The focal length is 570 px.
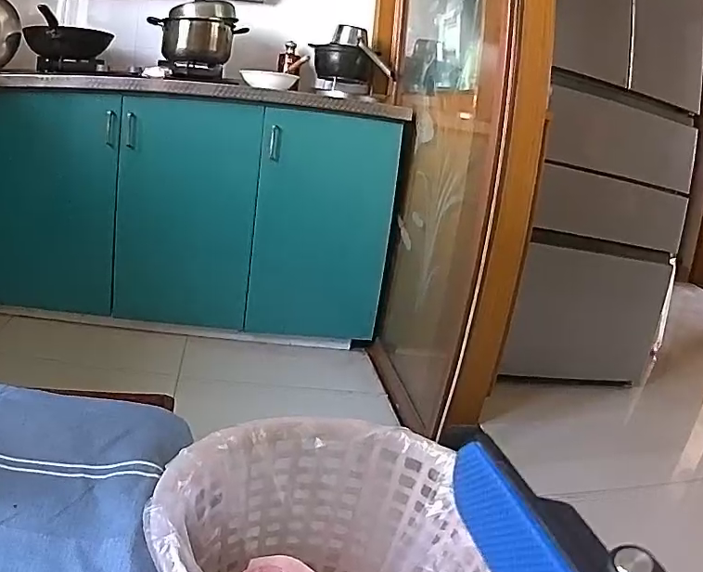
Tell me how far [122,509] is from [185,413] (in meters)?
1.00

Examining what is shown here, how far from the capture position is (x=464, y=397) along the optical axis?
1.51 meters

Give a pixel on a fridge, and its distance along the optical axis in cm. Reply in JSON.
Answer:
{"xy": [612, 125], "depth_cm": 163.6}

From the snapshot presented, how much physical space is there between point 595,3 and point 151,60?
1569mm

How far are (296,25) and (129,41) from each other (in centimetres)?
63.7

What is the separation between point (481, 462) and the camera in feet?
0.37

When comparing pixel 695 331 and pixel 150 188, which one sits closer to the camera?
pixel 150 188

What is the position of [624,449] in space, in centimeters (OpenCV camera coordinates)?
(84.3, 47.5, 152.9)

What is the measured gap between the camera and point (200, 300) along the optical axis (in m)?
1.74

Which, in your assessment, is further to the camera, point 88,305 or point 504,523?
point 88,305

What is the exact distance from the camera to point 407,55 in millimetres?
1809

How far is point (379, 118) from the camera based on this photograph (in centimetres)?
167.5

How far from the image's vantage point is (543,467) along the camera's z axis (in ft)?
4.56

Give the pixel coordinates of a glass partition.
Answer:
[461, 97]

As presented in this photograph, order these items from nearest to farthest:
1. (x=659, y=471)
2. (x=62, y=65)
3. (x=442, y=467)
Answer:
(x=442, y=467) → (x=659, y=471) → (x=62, y=65)

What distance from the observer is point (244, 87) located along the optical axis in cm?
155.7

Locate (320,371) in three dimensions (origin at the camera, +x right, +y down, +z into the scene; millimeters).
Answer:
(-91, 258, 1717)

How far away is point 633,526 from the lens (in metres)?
1.18

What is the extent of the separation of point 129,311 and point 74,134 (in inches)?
23.04
